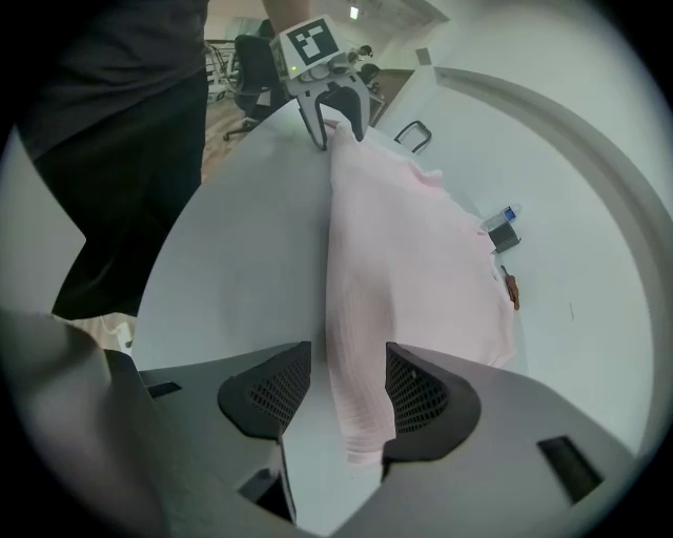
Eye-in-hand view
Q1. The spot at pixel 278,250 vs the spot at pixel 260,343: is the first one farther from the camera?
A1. yes

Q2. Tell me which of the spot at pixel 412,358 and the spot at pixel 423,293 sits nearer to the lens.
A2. the spot at pixel 412,358

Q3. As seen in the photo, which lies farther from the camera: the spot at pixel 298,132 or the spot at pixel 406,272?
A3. the spot at pixel 298,132

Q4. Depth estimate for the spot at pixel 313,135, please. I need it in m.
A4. 0.203 m

